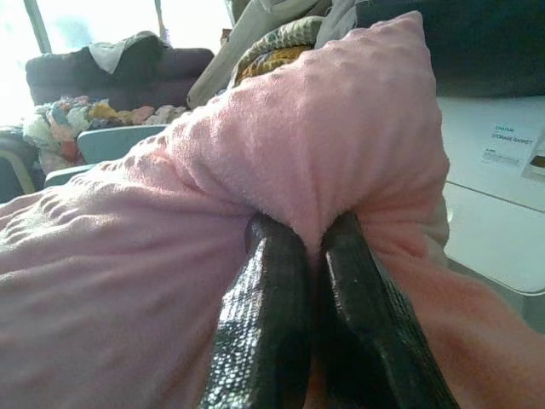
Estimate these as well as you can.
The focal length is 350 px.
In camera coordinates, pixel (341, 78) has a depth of 4.6 inches.
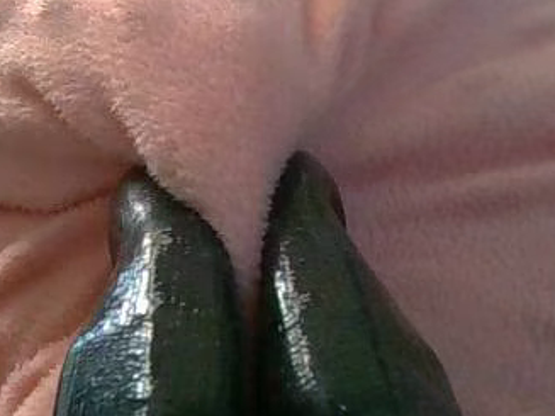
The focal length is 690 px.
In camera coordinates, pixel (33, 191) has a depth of 4.2 inches.
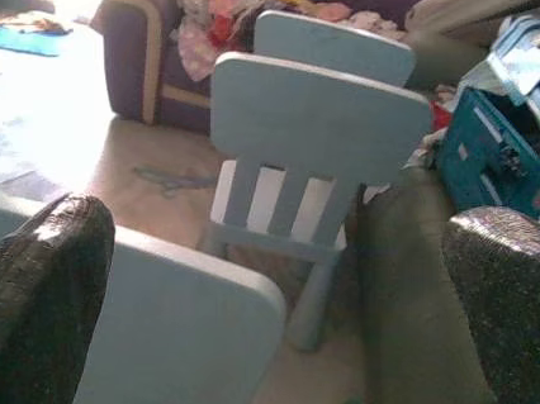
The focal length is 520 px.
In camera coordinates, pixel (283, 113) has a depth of 33.9 inches.
